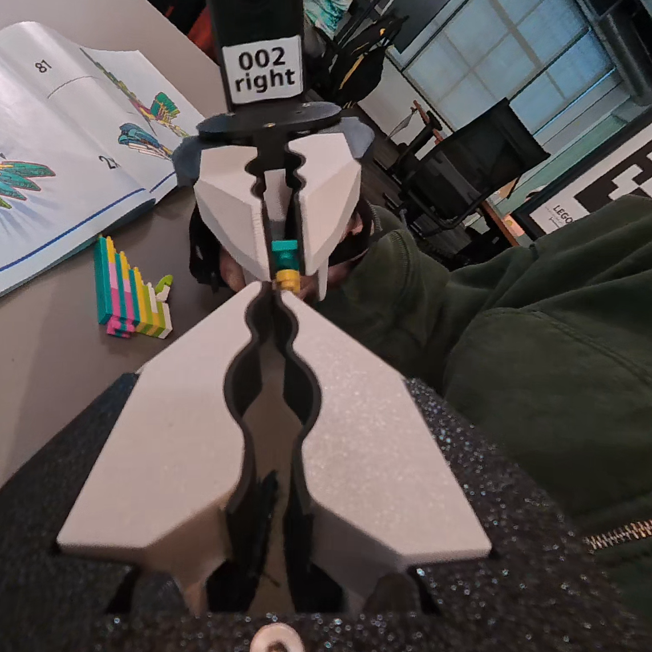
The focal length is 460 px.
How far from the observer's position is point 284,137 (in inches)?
8.52

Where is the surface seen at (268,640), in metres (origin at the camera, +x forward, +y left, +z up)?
(0.051, 0.007, -0.035)

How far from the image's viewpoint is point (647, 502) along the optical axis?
0.667 feet

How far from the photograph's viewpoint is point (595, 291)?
288 mm

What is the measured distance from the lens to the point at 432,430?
0.09 m

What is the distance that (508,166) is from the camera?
9.194 feet

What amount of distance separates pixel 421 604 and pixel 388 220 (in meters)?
0.29

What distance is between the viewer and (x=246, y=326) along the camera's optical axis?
0.11 metres

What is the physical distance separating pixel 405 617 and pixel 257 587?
0.459ft

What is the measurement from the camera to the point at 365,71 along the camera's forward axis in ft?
10.23

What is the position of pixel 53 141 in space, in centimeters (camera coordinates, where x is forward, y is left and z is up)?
(22.4, 14.2, 9.6)

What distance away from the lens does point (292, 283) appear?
0.460ft

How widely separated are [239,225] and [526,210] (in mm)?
904

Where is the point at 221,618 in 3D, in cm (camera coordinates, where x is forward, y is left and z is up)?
(5.1, 1.2, -3.4)

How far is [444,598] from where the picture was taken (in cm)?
6.0
